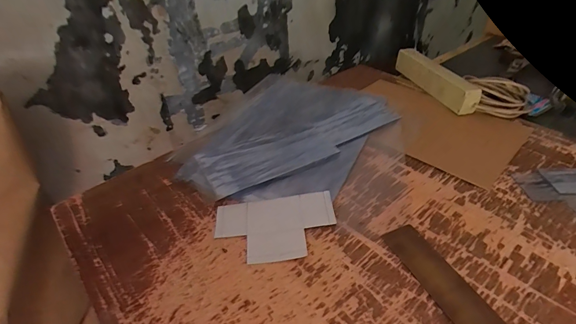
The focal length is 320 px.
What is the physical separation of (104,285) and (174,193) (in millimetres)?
165

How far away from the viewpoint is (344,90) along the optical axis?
0.73 metres

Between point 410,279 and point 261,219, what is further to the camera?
point 261,219

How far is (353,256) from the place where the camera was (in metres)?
0.42

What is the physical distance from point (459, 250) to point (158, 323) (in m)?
0.38

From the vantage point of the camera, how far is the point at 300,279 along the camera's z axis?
0.40m

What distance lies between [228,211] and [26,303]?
2.644ft

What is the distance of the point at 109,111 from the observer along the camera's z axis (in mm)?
880

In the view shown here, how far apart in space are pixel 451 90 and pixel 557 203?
0.29 meters

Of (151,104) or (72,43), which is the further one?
(151,104)

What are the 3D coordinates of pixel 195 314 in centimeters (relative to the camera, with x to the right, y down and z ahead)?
(-10.5, 17.3, 36.9)

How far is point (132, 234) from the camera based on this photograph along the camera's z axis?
46.6cm

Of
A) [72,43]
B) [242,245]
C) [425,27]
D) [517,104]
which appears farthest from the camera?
[425,27]

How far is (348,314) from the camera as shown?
0.36m

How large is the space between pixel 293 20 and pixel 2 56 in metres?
0.80

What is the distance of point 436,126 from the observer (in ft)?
2.09

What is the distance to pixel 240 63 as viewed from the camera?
1024mm

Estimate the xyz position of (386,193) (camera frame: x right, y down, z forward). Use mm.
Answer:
(153, 49, 504)

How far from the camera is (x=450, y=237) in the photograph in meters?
0.43

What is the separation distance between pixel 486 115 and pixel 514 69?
0.27 meters

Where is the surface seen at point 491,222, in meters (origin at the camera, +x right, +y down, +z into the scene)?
(0.285, 0.084, 0.455)

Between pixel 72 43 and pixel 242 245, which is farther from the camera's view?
pixel 72 43

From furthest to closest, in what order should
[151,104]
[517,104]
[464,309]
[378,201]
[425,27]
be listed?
[425,27], [151,104], [517,104], [378,201], [464,309]
